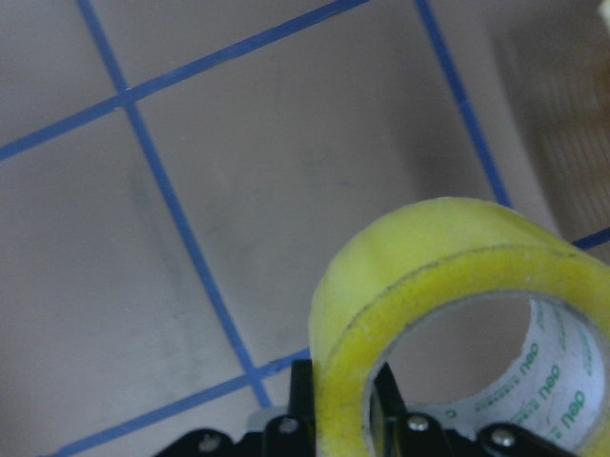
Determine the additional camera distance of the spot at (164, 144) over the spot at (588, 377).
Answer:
approx. 19.4 cm
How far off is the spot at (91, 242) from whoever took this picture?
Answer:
approx. 35.0 cm
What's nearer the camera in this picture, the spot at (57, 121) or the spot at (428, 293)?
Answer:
the spot at (428, 293)
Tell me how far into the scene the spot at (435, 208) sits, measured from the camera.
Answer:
approx. 15.6 cm
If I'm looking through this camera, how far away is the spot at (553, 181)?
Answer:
approx. 34.3 cm
